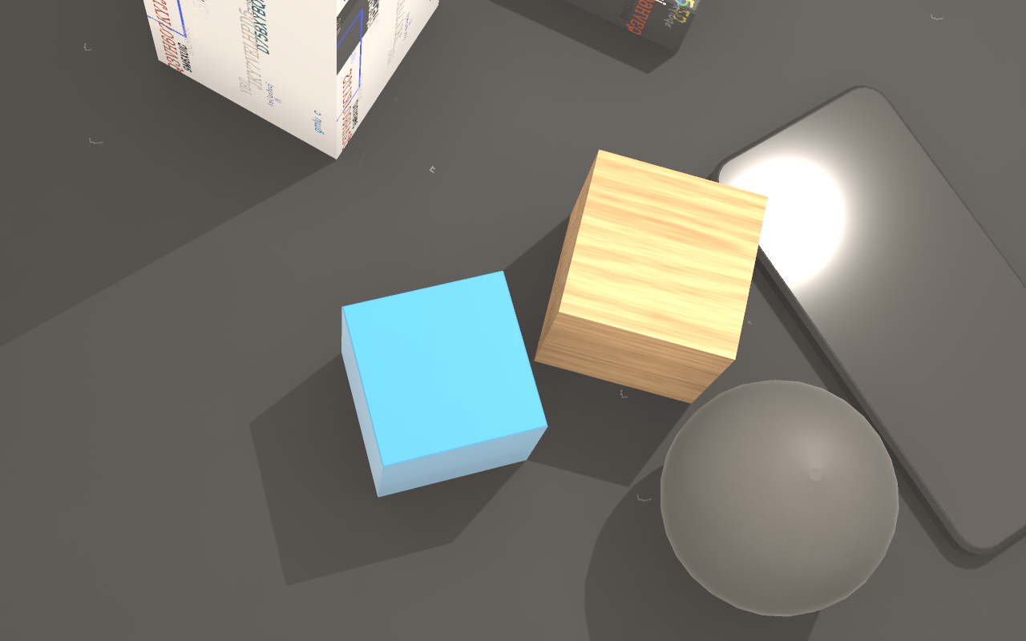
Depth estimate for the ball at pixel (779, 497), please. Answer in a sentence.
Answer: In camera coordinates, the ball at pixel (779, 497) has a depth of 366 millimetres.
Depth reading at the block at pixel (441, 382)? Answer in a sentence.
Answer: The block at pixel (441, 382) has a depth from the camera of 383 millimetres.
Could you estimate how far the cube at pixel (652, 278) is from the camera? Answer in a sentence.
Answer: The distance between the camera and the cube at pixel (652, 278) comes out to 395 millimetres.
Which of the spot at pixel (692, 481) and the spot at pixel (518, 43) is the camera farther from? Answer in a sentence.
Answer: Of the spot at pixel (692, 481) and the spot at pixel (518, 43), the one sitting further away is the spot at pixel (518, 43).
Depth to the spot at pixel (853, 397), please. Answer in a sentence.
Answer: Along the camera's viewing axis, the spot at pixel (853, 397) is 441 millimetres out.
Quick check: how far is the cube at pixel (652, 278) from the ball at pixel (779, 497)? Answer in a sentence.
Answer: From the cube at pixel (652, 278) to the ball at pixel (779, 497) it is 72 millimetres.
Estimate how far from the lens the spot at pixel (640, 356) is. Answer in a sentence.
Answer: The distance between the camera and the spot at pixel (640, 356) comes out to 408 millimetres.
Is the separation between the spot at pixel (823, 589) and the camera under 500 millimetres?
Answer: yes
